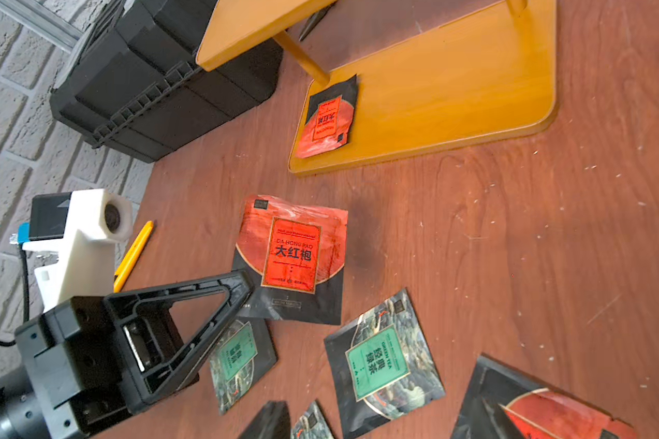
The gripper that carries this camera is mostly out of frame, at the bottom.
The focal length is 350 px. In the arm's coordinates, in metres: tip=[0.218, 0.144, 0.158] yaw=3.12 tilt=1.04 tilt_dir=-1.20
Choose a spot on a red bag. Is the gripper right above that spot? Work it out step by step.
Red bag: pixel (326, 120)
Going straight down, the gripper lands at: (522, 416)
Offset right in the image ≈ -0.170 m
Offset up in the image ≈ 0.286 m
Image right, in the arm's axes = (cos(yaw), sin(yaw)) = (cos(3.12), sin(3.12)) = (-1.000, 0.022)
Image up, in the arm's axes = (-sin(yaw), cos(yaw)) = (-0.022, -1.000)
Move = offset right · image right + offset up · image up = -0.170 · (-1.000, 0.022) + 0.286 · (-0.022, -1.000) = (0.164, -0.290) m
Goal = tip + move = (0.218, 0.144) + (0.164, -0.290) = (0.382, -0.146) m
Distance to move = √(0.164² + (-0.290)²) = 0.333 m
Lined up (within 0.02 m)? 0.333 ≥ 0.02, so no
